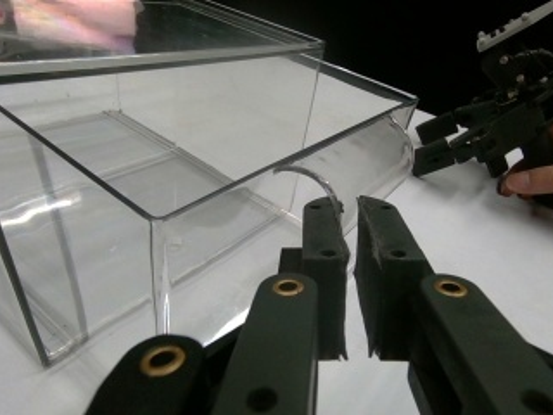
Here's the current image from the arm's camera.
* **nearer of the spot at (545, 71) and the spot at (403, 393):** the spot at (403, 393)
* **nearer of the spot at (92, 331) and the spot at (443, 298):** the spot at (443, 298)
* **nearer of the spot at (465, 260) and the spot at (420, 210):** the spot at (465, 260)
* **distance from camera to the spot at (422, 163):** 321 millimeters
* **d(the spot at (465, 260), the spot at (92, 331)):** 224 millimeters
